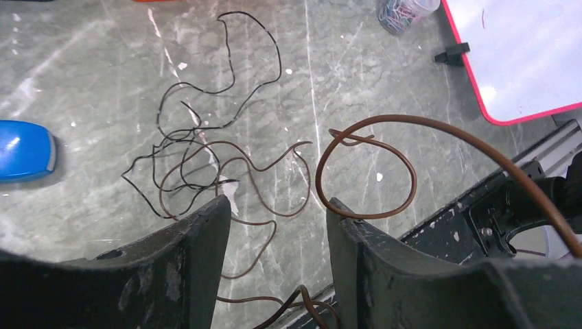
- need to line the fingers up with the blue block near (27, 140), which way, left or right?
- Left.
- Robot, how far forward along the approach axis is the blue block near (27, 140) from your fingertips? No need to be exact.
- 6 centimeters.
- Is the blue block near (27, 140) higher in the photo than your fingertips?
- Yes.
